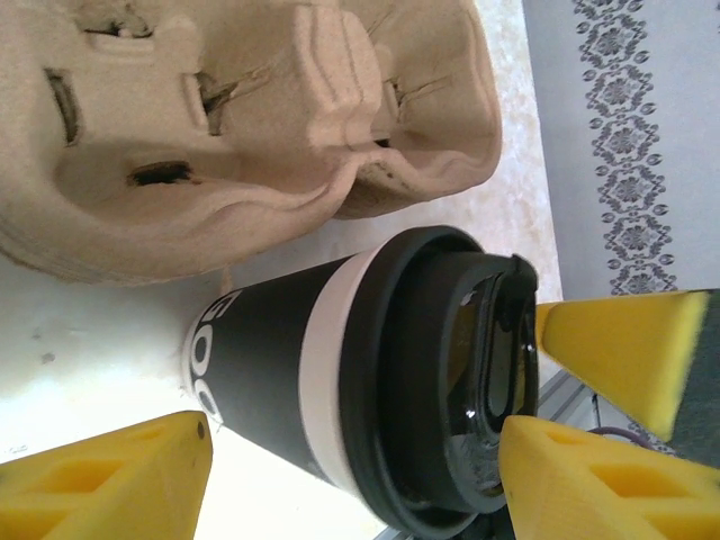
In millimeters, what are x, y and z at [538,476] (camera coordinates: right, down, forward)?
(32, 35, 77)

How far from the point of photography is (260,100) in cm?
14.5

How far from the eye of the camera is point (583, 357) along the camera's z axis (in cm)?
11.8

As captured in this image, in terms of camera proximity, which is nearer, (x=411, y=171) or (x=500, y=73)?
(x=411, y=171)

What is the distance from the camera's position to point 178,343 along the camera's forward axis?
18.9 cm

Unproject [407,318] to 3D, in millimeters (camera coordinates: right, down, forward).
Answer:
(13, 11, 107)

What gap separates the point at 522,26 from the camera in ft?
1.691

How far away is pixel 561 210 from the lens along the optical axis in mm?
593

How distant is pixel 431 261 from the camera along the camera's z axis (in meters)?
0.120

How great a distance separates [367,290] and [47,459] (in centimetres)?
7.1

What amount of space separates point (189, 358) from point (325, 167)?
0.099 meters

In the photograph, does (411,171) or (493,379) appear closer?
(493,379)

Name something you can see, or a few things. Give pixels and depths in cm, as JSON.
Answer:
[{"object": "cup", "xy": [304, 383], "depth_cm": 11.5}]

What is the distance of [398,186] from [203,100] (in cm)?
7.6

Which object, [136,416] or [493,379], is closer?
[493,379]

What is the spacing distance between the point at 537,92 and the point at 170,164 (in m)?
0.583

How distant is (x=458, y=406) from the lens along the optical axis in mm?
107

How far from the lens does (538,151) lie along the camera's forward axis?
0.517 meters
